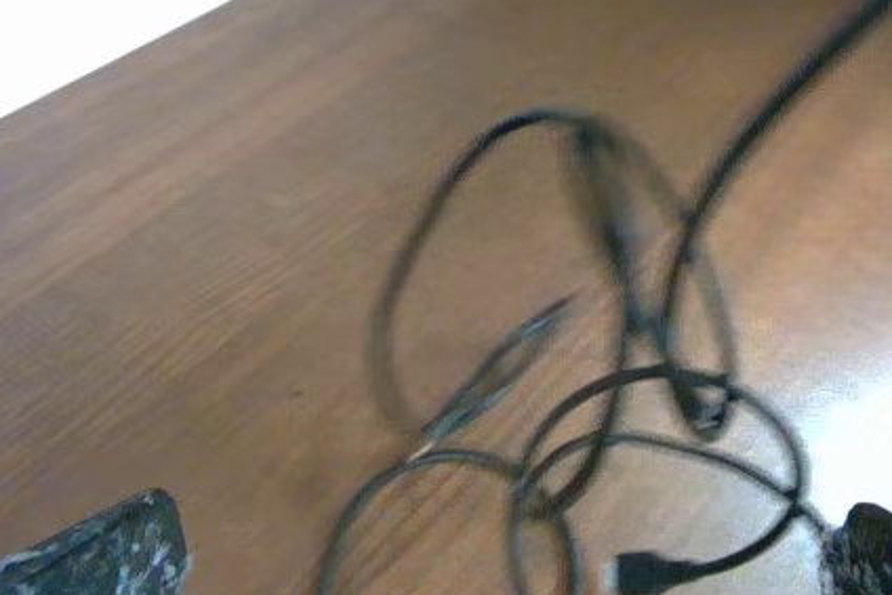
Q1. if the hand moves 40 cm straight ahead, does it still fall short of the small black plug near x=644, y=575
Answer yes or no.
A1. No.

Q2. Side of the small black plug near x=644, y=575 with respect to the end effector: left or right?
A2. Right.

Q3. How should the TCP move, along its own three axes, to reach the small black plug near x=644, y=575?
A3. Right 6.4 cm, down 21.7 cm, forward 18.4 cm.

